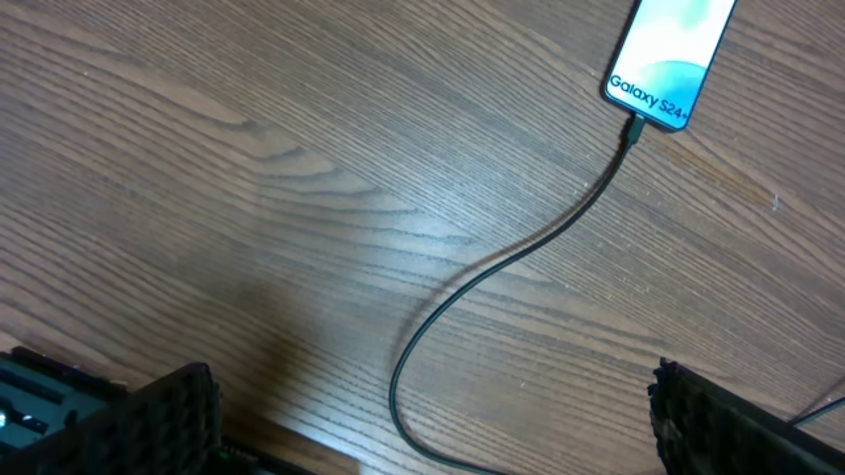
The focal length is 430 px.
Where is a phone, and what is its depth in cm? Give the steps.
Pixel: (676, 31)
Opposite edges: (626, 34), (709, 67)
Span in pixels = √((709 − 626)² + (67 − 34)²) = 89 px
Actual span ≈ 7.3 cm
Distance = focal length × actual span / span in pixels = 430 × 7.3 / 89 = 35.3 cm
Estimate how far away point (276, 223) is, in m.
0.305
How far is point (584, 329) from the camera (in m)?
0.335
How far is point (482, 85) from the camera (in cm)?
32.3
